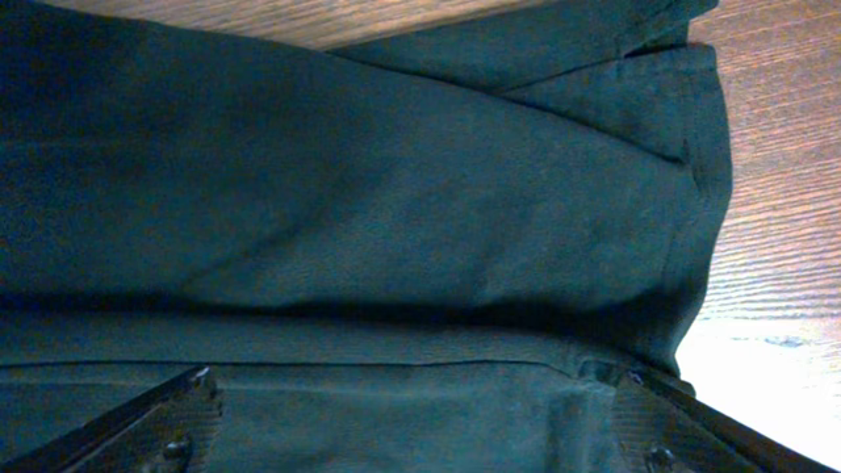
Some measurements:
Input: Left or right of the claw is the cloth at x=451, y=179?
Output: Right
Input: With 5.1 cm more along my pointing direction, would I still be short of the cloth? (Y/N)
Output: Y
